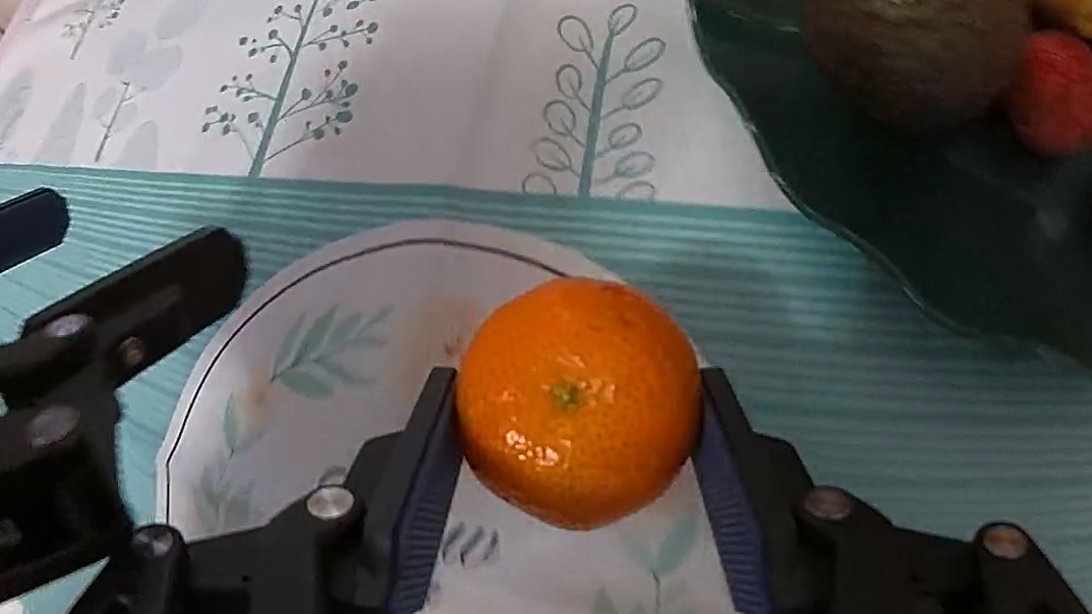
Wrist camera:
Between saying the green plate at column 994, row 234 is on the photo's right and saying it is on the photo's left, which is accurate, the second or the first?
Answer: The first
Relative to the green plate at column 994, row 234, is steering to the left a move away from or toward it?
Answer: Away from
